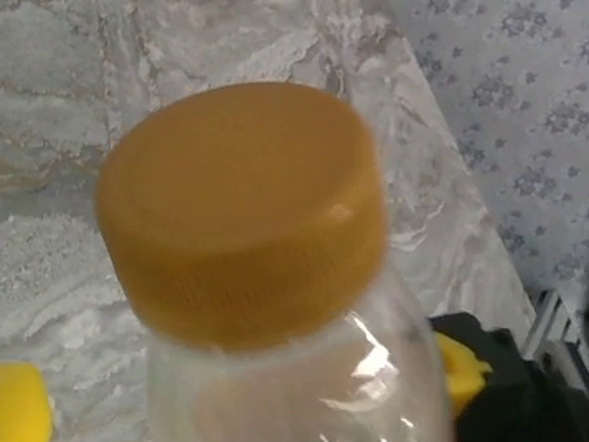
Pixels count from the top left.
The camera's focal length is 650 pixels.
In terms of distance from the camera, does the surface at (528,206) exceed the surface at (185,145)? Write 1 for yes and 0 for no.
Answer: 1
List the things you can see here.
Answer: I can see a clear container with a gold-brown lid, a marbled surface, a pale floral-patterned surface, and some yellow and black parts near the lower edges.
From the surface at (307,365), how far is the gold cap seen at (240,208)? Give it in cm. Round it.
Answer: 3 cm
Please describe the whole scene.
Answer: A clear container with a mustard-gold lid fills much of the view, above a grey and white marbled surface. Yellow and black parts show near the lower edges of the photo. On the right is a pale surface with a grey floral pattern.
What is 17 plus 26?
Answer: 17 plus 26 is 43.
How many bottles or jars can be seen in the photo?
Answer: There is one bottle or jar in view.
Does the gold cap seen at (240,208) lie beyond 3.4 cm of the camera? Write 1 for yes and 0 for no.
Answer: 1
